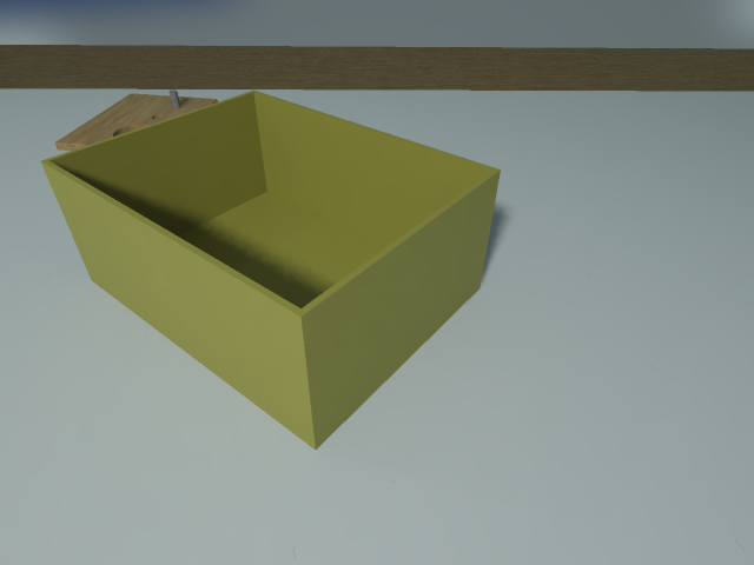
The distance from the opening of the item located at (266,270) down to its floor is 10.1 centimeters.
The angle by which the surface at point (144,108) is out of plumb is 90°.
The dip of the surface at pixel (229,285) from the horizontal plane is 90°.
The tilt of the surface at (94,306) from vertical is 90°.
